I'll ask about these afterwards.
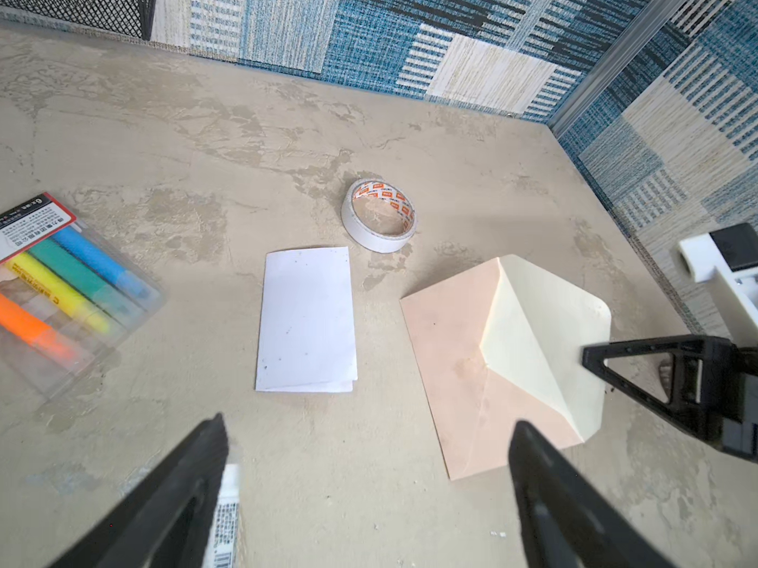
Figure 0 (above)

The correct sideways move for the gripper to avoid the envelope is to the left.
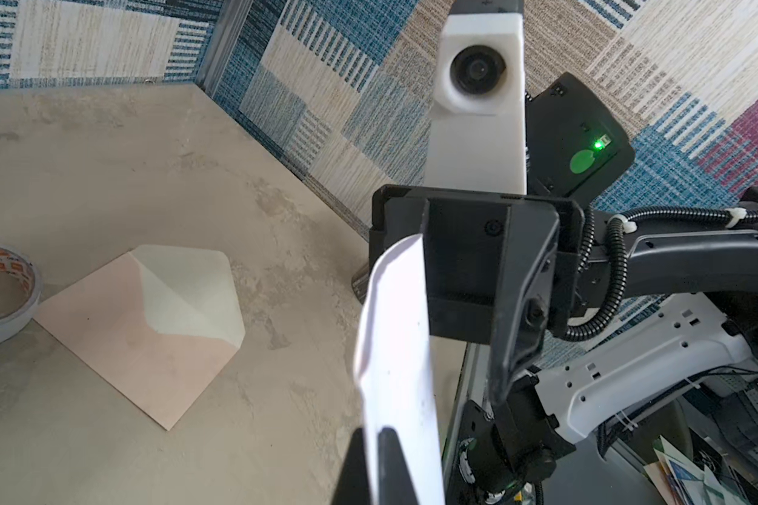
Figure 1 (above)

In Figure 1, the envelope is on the left.
